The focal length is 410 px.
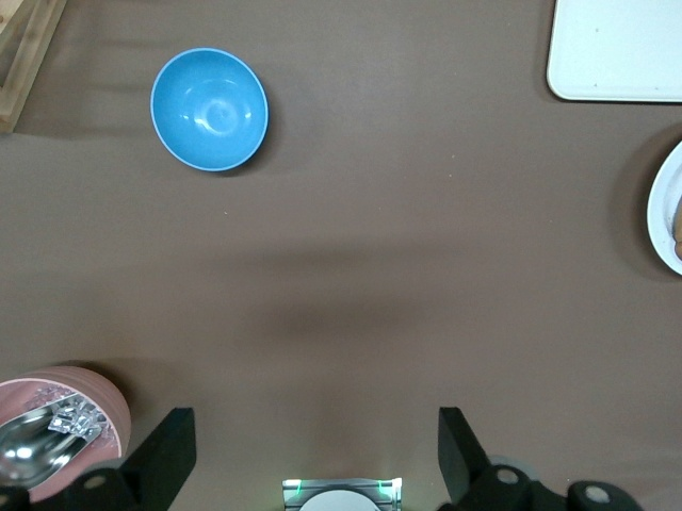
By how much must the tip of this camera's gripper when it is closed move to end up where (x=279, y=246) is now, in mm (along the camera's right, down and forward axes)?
(-77, -81, 398)

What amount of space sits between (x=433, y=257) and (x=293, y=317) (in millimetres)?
214

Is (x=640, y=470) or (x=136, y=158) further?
(x=640, y=470)

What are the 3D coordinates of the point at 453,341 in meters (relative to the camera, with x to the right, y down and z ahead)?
(0.159, 0.118, 0.601)

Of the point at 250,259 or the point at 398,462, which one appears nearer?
the point at 250,259

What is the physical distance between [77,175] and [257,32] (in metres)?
0.30

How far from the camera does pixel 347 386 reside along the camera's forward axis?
61.8 centimetres

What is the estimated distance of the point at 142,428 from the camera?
0.63 meters

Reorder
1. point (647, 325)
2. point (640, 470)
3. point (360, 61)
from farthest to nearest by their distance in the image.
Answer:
point (640, 470)
point (647, 325)
point (360, 61)

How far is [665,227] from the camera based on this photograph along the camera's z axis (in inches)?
21.17

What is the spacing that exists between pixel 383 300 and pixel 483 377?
197 mm

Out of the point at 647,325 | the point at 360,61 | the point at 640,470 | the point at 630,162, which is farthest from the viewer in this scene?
the point at 640,470

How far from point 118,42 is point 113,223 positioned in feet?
0.74

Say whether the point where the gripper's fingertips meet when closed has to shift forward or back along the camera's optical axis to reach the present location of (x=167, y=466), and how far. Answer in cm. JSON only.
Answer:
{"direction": "back", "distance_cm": 3.6}

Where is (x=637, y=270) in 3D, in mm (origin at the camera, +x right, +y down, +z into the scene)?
(414, 15, 578)

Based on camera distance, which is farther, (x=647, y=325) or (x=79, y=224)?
(x=647, y=325)

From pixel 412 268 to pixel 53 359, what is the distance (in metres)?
0.54

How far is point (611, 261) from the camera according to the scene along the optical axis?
1.883 ft

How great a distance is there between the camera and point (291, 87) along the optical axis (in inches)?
20.14

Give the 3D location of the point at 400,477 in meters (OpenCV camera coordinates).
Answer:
(0.090, 0.350, 0.660)

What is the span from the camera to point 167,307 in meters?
0.58

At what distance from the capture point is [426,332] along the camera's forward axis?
59.7 centimetres

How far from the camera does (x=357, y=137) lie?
1.732 feet

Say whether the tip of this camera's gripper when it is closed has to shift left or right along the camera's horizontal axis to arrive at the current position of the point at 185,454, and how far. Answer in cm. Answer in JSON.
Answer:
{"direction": "left", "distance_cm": 4.5}

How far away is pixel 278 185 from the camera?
1.777ft

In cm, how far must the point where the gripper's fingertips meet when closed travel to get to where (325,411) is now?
49.4

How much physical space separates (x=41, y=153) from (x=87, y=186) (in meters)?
0.07
